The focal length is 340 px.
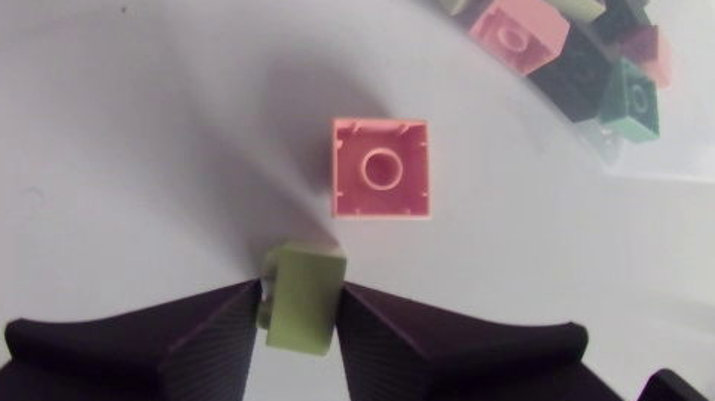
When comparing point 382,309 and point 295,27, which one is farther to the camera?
point 295,27

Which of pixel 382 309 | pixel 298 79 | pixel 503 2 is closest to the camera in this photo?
pixel 382 309

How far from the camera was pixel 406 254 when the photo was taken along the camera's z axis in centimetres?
12.8

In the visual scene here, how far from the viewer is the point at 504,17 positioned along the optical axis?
0.105 metres

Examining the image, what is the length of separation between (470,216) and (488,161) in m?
0.024

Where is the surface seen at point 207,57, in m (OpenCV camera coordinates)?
(-0.061, -0.060, 0.122)

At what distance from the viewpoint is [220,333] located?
6.6cm

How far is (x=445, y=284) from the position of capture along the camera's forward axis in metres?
0.130

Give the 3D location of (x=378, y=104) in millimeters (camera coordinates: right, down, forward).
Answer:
(9, -37, 128)

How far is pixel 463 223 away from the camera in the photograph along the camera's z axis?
13.1 cm

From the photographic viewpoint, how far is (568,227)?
13.7 centimetres

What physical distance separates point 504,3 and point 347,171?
0.279ft

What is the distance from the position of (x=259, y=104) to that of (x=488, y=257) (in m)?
0.111

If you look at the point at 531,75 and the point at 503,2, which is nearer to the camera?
the point at 503,2

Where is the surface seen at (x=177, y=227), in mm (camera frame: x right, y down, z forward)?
(-70, 11, 119)

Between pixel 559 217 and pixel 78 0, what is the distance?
0.895ft

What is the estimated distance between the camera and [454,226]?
130 millimetres

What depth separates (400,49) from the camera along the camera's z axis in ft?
0.427

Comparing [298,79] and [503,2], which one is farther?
[298,79]

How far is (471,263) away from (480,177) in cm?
3.5

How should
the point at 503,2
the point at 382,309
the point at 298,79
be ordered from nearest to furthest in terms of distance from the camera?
the point at 382,309, the point at 503,2, the point at 298,79

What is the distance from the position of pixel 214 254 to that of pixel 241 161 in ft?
0.124

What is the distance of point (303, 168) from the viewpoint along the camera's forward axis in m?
0.125
